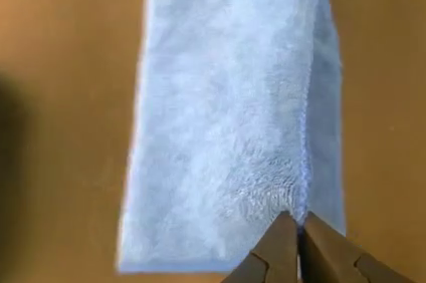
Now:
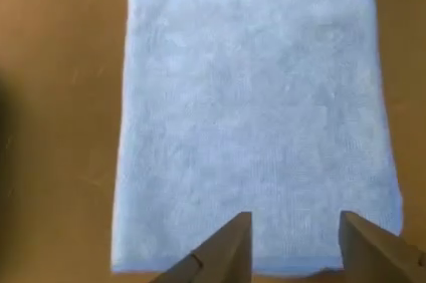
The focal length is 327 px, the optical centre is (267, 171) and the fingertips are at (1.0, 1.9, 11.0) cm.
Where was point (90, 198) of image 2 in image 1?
[96, 203]
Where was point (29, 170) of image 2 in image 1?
[39, 174]
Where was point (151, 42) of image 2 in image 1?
[163, 59]
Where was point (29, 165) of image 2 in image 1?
[40, 170]
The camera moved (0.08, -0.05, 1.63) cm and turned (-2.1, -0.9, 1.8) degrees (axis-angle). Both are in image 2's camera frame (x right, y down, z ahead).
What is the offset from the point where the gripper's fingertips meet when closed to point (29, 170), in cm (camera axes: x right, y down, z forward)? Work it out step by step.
Match in image 1: (39, 174)
Lens distortion: small
Corrected for the turn = (39, 174) rotated by (2.1, 0.9, -1.8) degrees = (47, 169)
Parallax in x = 47 - 29 = 18 px
Pixels from centre = 47 - 267 = -220 px
Depth = (focal length * move right - pixels from centre * move ahead) / parallax = (327 * 0.08 - (-220) * 1.63) / 18 = (26.16 - (-358.6)) / 18 = 384.76 / 18 = 21.4 cm
Right of the camera ≈ -15.8 cm
Down from the camera ≈ -0.1 cm
From the fingertips = (right, down, depth) - fingertips = (-15.8, -0.1, 21.4) - (1.0, 1.9, 11.0) = (-16.8, -2.0, 10.4) cm
Between the fingers? no
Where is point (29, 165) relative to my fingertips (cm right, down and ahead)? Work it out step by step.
Match in image 1: (40, 170)
Lens distortion: small
Corrected for the turn = (40, 170) rotated by (2.1, 0.9, -1.8) degrees = (47, 165)
Parallax in x = 47 - 29 = 18 px
Pixels from centre = 47 - 267 = -220 px
Depth = (focal length * move right - pixels from centre * move ahead) / parallax = (327 * 0.08 - (-220) * 1.63) / 18 = (26.16 - (-358.6)) / 18 = 384.76 / 18 = 21.4 cm
Right of the camera ≈ -15.8 cm
Down from the camera ≈ -0.4 cm
From the fingertips = (right, down, depth) - fingertips = (-15.8, -0.4, 21.4) - (1.0, 1.9, 11.0) = (-16.8, -2.3, 10.4) cm
Between the fingers? no
